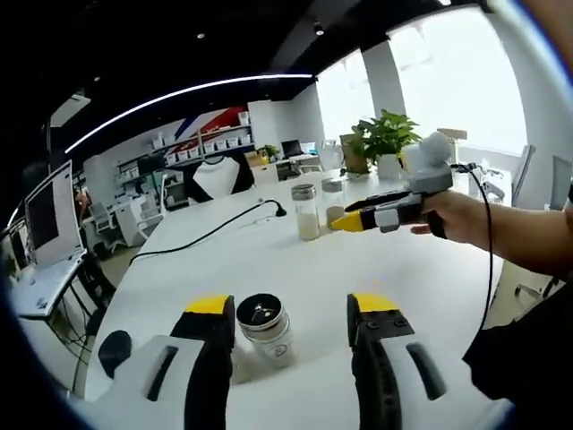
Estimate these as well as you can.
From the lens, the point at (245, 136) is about 476 cm away.
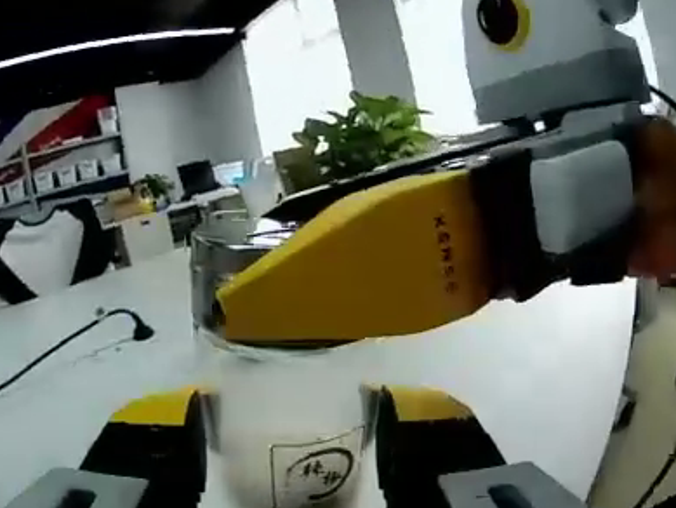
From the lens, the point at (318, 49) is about 311 cm away.
